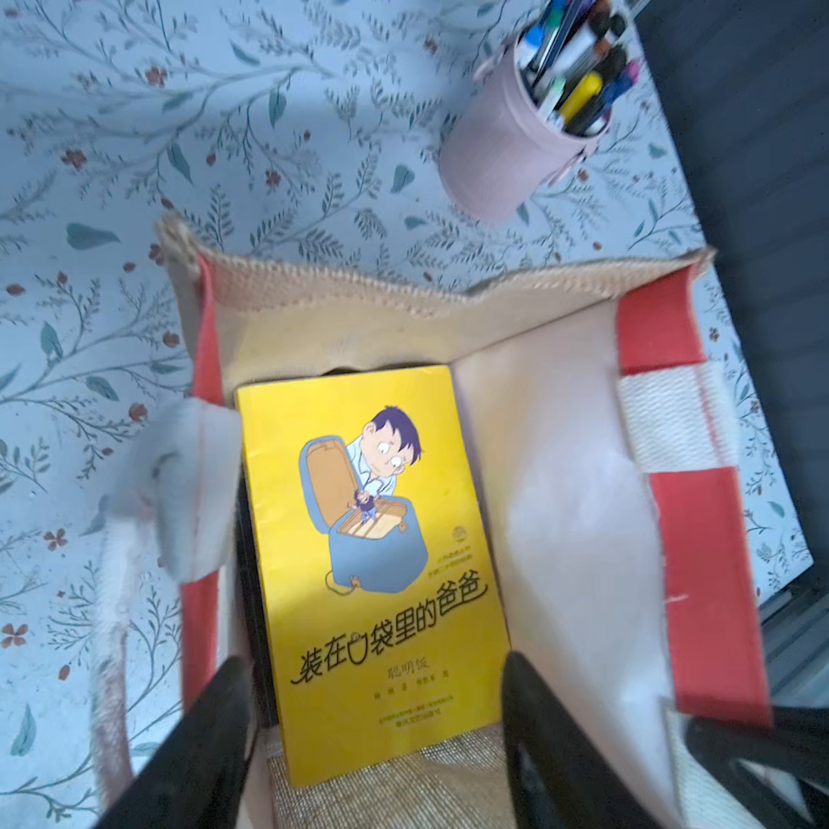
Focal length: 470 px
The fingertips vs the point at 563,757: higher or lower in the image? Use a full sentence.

In the image, the fingertips appear higher than the point at 563,757.

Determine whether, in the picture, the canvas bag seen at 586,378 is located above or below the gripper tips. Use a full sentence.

In the picture, the canvas bag seen at 586,378 is above the gripper tips.

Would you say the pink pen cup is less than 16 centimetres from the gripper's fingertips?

nope

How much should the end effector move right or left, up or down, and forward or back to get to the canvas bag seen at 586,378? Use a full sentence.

In the end effector's own frame, reaching the canvas bag seen at 586,378 takes a move of 9.9 centimetres to the right, 0.6 centimetres up and 13.4 centimetres forward.

